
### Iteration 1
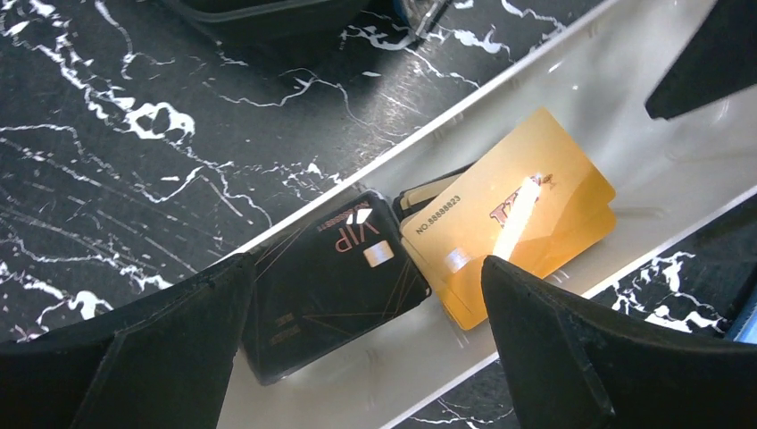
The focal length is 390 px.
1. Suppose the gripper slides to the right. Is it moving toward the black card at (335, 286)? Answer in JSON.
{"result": false}
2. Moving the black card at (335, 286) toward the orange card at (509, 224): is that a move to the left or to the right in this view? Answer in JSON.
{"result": "right"}
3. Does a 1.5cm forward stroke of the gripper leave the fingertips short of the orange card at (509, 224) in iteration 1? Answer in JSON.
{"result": true}

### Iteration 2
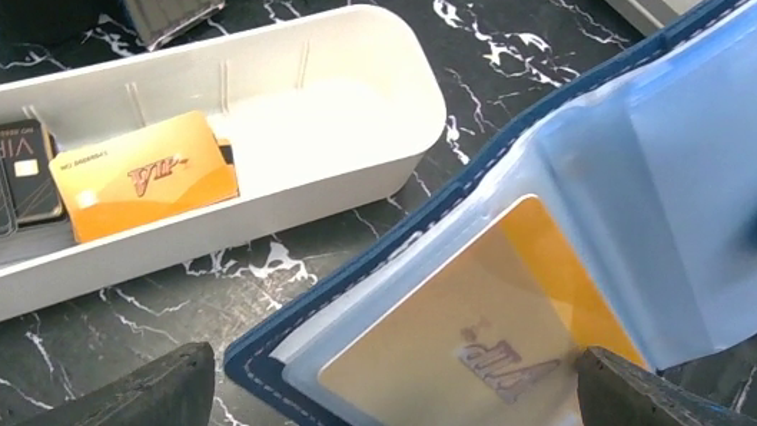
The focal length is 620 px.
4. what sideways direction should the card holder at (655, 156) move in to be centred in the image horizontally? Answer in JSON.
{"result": "left"}
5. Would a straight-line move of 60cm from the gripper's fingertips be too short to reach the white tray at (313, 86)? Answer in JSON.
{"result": false}
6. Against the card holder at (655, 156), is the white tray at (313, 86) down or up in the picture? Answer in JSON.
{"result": "up"}

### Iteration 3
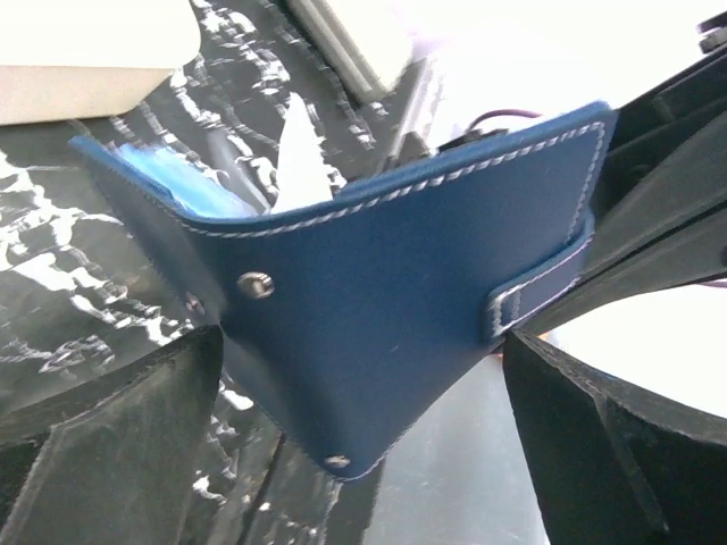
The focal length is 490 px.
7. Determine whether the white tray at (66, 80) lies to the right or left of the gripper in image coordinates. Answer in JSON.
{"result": "left"}
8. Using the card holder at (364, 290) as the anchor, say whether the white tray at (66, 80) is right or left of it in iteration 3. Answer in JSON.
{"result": "left"}
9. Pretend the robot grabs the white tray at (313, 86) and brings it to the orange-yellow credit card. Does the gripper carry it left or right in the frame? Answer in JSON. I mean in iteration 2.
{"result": "right"}
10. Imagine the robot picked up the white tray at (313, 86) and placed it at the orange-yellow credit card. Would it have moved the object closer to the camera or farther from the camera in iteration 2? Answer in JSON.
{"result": "closer"}
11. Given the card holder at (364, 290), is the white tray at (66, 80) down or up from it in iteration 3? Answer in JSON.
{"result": "up"}
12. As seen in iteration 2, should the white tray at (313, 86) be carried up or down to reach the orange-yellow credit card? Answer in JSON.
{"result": "down"}
